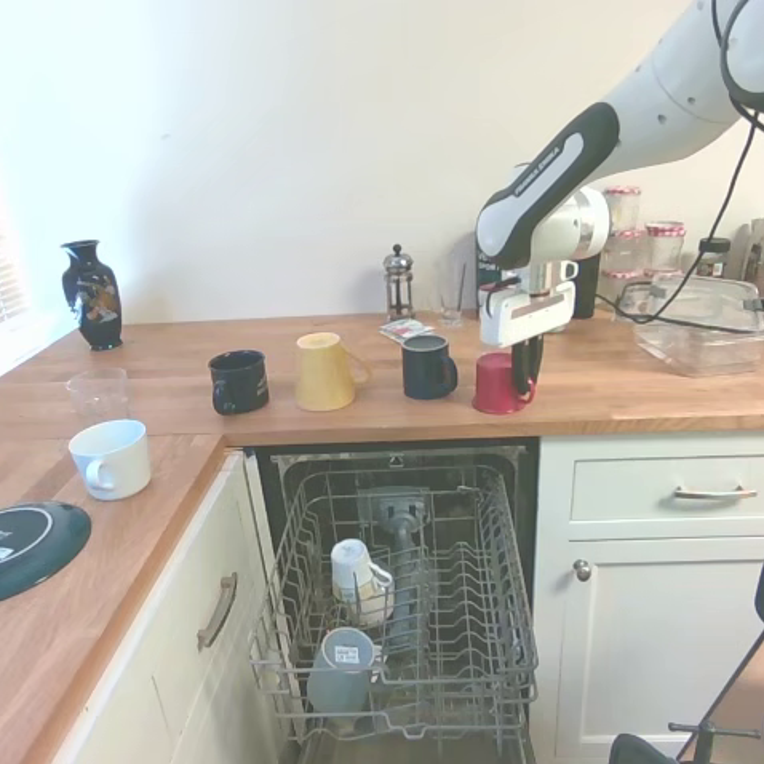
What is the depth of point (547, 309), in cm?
98.3
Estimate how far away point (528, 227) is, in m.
0.761
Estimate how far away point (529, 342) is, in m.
0.985
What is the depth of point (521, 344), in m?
0.974
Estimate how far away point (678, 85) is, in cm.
58.5
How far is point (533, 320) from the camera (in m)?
0.964
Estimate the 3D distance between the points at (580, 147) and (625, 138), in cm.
4.5
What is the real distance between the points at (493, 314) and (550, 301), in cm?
13.0
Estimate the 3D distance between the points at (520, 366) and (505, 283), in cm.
14.8
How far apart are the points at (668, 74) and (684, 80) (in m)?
0.018
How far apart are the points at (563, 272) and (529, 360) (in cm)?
14.3
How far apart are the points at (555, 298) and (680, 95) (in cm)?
42.8
